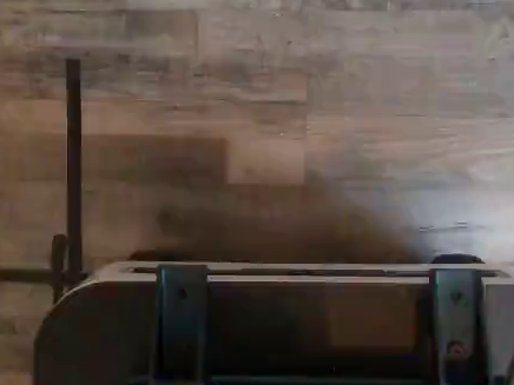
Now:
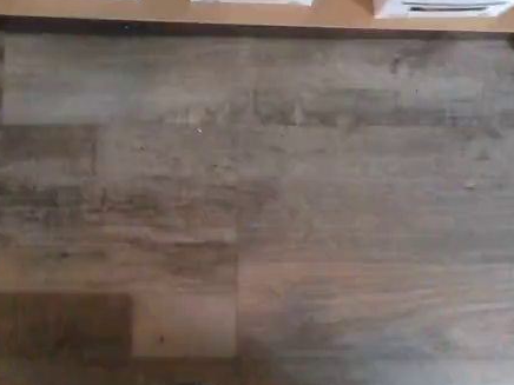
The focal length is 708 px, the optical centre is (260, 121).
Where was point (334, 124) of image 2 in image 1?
[384, 9]
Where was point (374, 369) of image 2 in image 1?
[411, 196]
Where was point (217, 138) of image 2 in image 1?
[291, 20]
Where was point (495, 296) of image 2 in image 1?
[508, 143]
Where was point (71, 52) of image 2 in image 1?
out of view
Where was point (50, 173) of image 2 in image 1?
[163, 47]
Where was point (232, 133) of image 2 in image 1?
[303, 16]
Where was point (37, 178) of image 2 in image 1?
[154, 50]
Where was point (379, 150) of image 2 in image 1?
[419, 29]
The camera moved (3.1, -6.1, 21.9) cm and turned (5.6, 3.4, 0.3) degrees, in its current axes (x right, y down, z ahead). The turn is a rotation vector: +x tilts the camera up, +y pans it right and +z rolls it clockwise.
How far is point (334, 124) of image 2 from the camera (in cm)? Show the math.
Same point in image 1: (384, 9)
Lens distortion: small
Corrected for the turn = (384, 9) rotated by (-5.6, -3.4, -0.3) degrees = (340, 79)
Parallax in y = 79 - 124 = -45 px
Pixels from centre = 79 - 121 = -42 px
Depth = (focal length × move down - pixels from centre × move ahead) / parallax = (708 × (-6.1) - (-42) × 21.9) / (-45) = (-4318.8 - (-919.8)) / (-45) = -3399 / (-45) = 75.5 cm
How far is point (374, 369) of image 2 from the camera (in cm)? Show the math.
Same point in image 1: (411, 196)
Lens distortion: small
Corrected for the turn = (411, 196) rotated by (-5.6, -3.4, -0.3) degrees = (370, 265)
Parallax in y = 265 - 369 = -104 px
Pixels from centre = 265 - 121 = 144 px
Depth = (focal length × move down - pixels from centre × move ahead) / parallax = (708 × (-6.1) - 144 × 21.9) / (-104) = (-4318.8 - 3153.6) / (-104) = -7472.4 / (-104) = 71.8 cm
